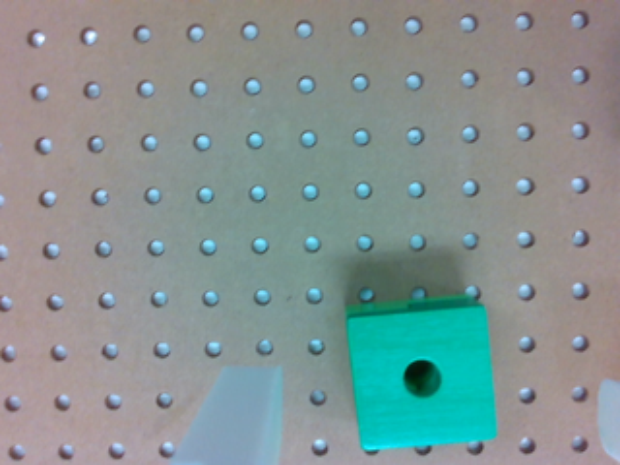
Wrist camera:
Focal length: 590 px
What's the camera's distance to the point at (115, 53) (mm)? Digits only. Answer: 281
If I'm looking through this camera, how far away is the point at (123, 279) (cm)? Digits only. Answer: 29.0
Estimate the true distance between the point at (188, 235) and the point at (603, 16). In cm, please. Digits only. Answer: 21.7
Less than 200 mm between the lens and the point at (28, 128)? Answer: no
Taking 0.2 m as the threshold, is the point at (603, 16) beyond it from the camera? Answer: yes
